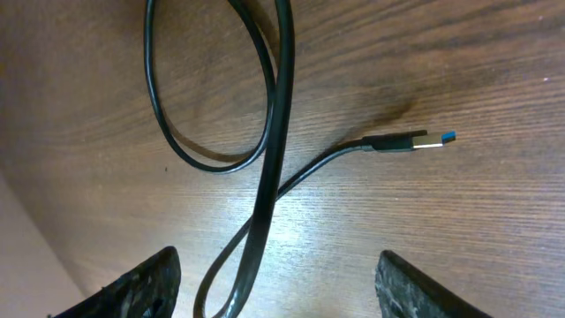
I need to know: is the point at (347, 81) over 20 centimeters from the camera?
No
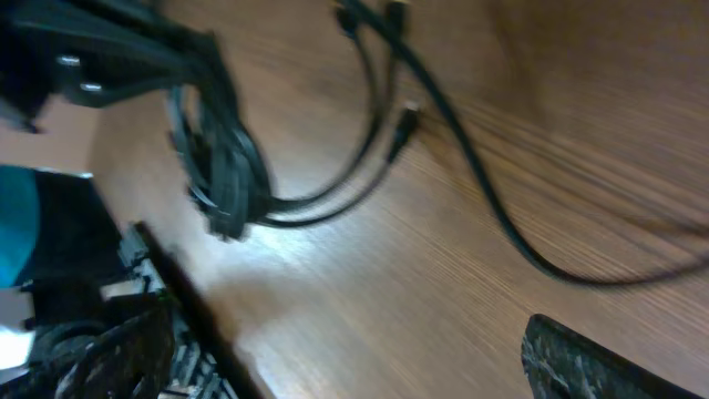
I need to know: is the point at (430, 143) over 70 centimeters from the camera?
No
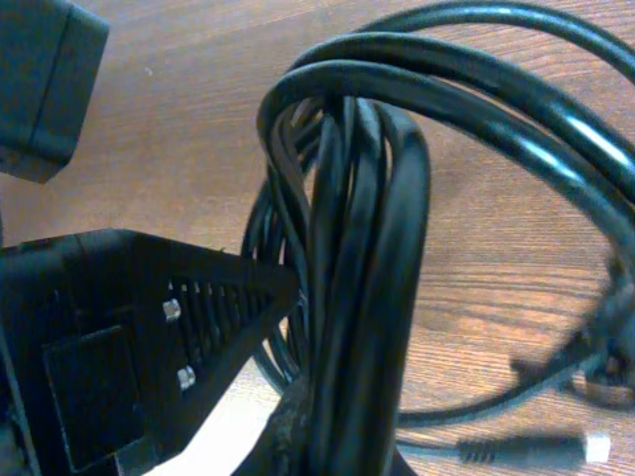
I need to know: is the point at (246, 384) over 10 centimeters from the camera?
Yes
